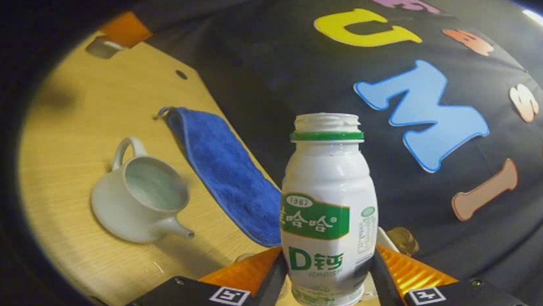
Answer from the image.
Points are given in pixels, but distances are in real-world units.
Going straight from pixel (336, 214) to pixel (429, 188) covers 51.1cm.
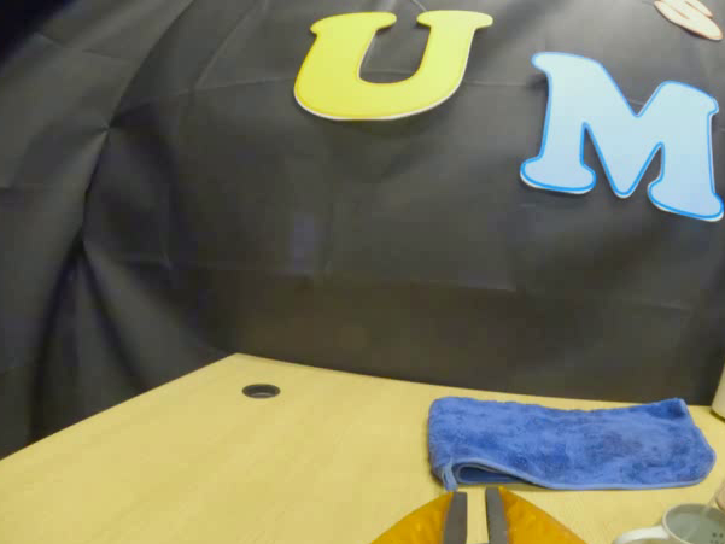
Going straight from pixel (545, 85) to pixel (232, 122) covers 58.5cm.
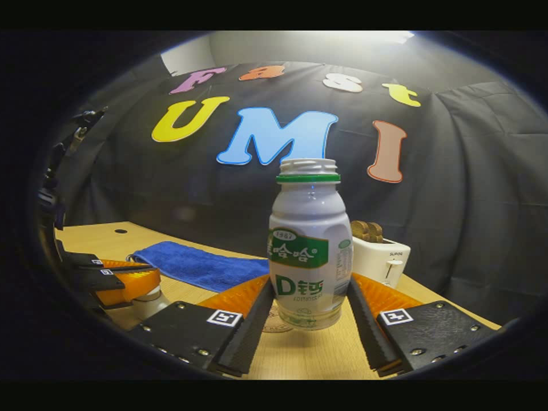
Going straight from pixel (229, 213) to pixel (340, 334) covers 46.7cm.
